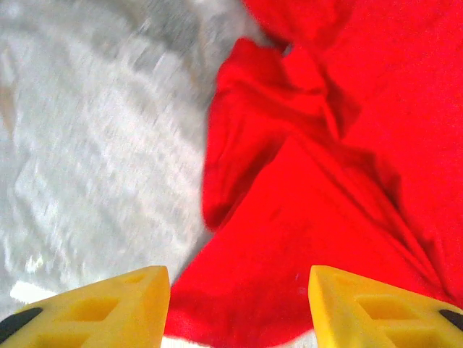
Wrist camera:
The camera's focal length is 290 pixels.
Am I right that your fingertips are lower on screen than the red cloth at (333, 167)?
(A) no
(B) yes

(B) yes

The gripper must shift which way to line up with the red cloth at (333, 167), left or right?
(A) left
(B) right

(B) right

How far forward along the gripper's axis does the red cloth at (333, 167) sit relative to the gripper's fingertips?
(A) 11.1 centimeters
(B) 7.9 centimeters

(A) 11.1 centimeters

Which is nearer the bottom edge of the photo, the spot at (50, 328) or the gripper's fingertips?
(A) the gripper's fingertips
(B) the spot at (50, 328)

(B) the spot at (50, 328)

